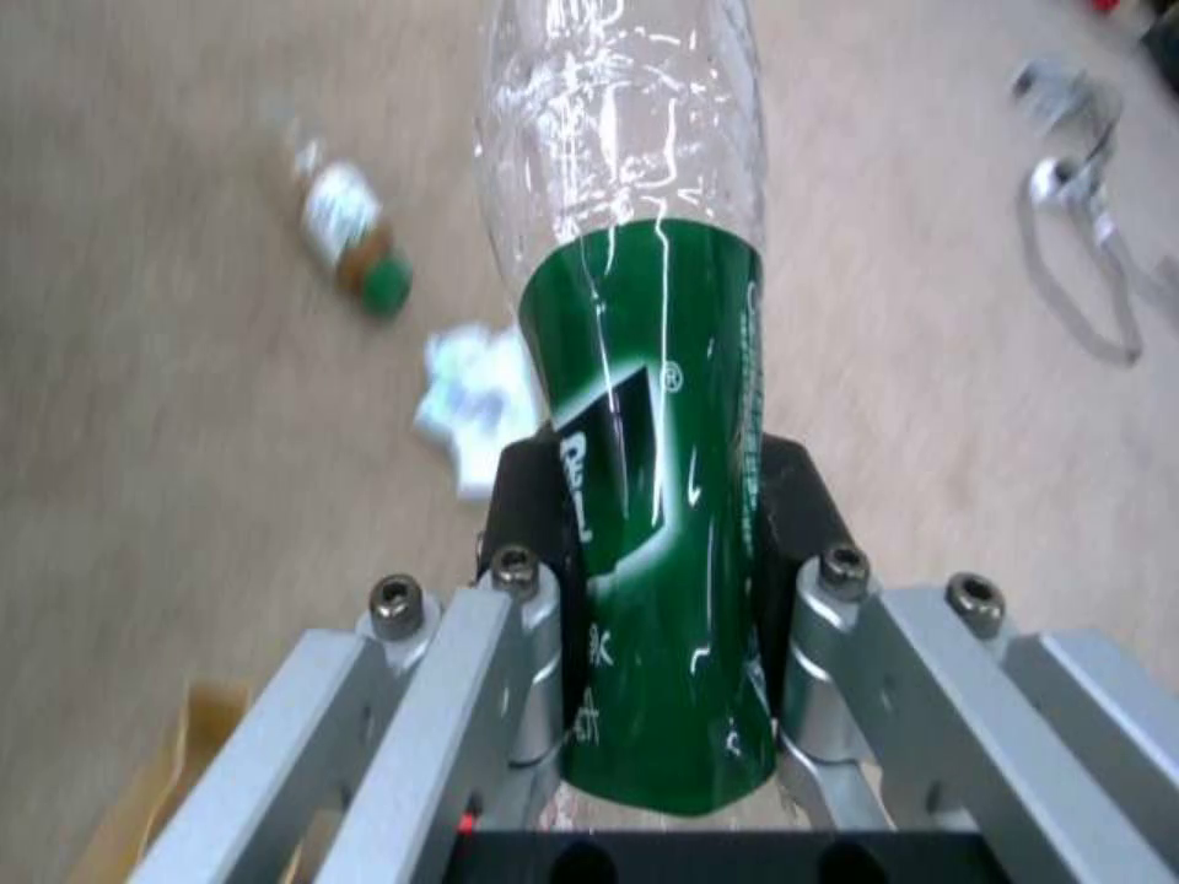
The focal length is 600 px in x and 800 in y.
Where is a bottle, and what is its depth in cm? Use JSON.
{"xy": [345, 225], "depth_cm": 45.9}
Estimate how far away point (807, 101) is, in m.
0.942
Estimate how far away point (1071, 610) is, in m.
0.719
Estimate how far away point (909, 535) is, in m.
0.652
